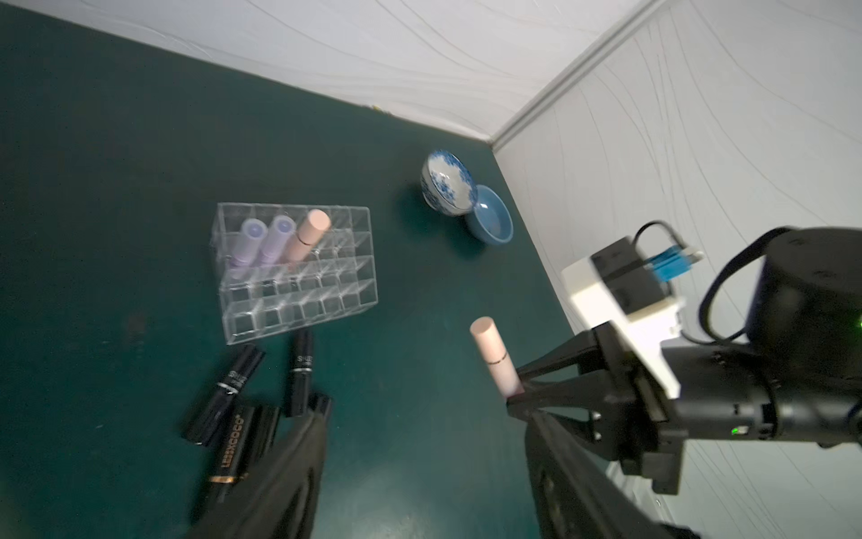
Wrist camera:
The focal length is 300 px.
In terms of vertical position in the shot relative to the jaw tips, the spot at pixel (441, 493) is further down.
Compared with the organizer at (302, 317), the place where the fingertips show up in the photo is lower.
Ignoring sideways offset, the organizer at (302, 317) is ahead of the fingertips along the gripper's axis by 20 centimeters.
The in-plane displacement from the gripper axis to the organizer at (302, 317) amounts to 13 centimeters left and 11 centimeters down.
